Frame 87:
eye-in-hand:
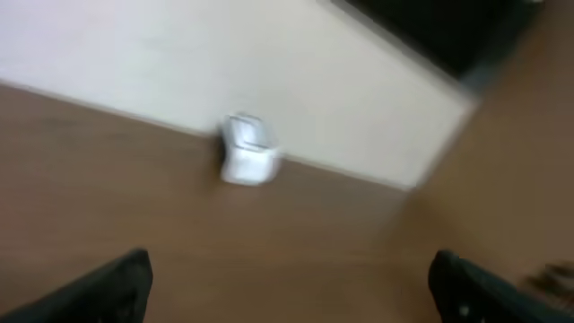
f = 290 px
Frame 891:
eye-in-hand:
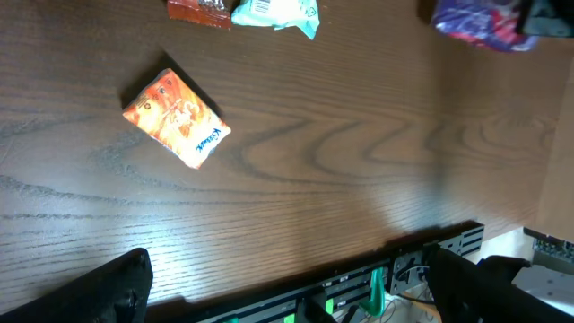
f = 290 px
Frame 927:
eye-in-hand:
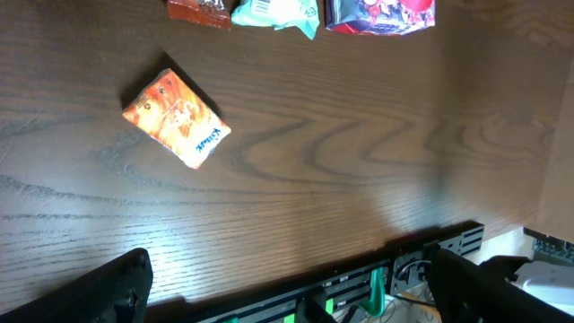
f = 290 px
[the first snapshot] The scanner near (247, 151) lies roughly 411mm from the fingertips.
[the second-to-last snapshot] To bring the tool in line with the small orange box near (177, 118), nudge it left.
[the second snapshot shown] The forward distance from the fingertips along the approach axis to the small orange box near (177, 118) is 158mm.
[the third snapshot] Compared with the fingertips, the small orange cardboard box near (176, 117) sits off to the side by 92mm left.
